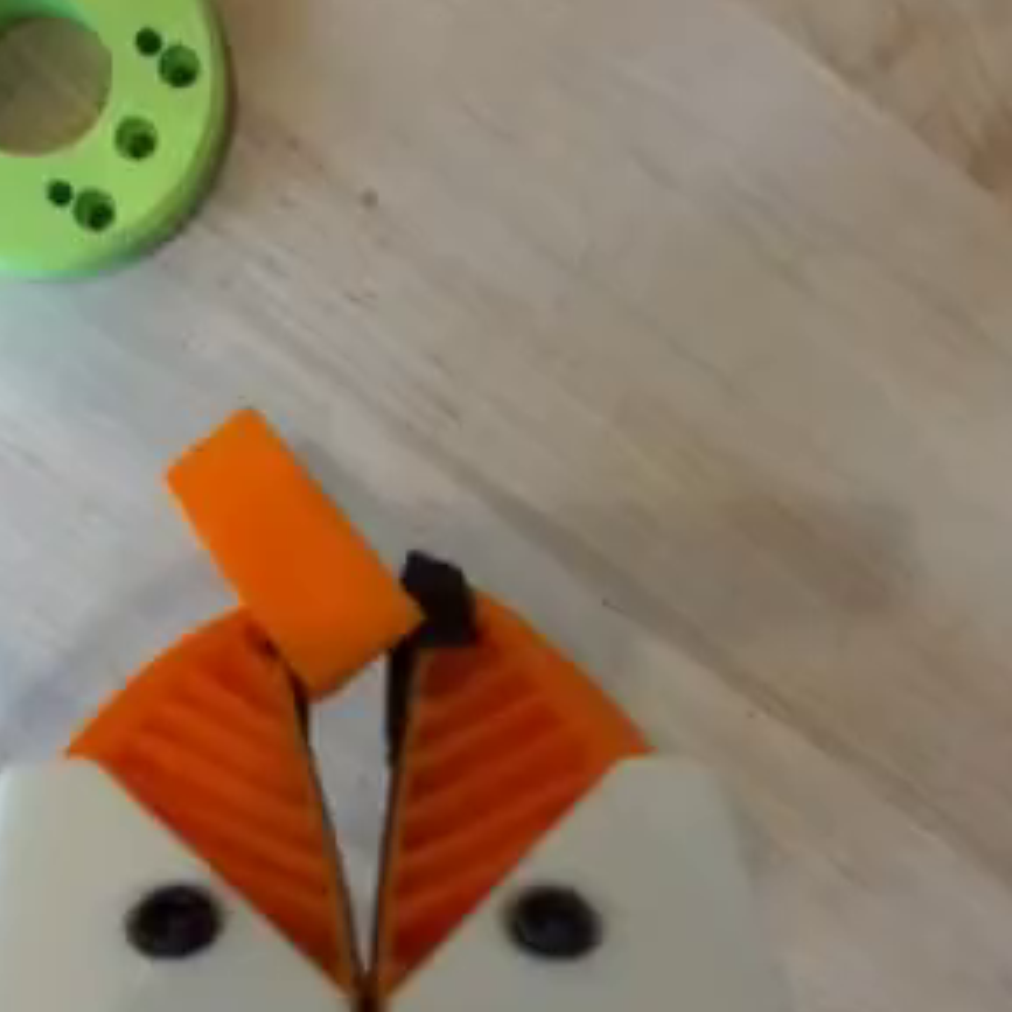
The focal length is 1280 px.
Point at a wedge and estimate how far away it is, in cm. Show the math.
Location: (292, 562)
Edges: (236, 592), (338, 507)
Size in pixels = √((338 − 236)² + (592 − 507)²) = 133 px
True size ≈ 2.0 cm
Depth = focal length × true size ÷ size in pixels = 1280 × 2.0 ÷ 133 = 19.2 cm
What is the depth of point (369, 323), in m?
0.340
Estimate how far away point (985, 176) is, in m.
0.348
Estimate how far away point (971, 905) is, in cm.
35.0
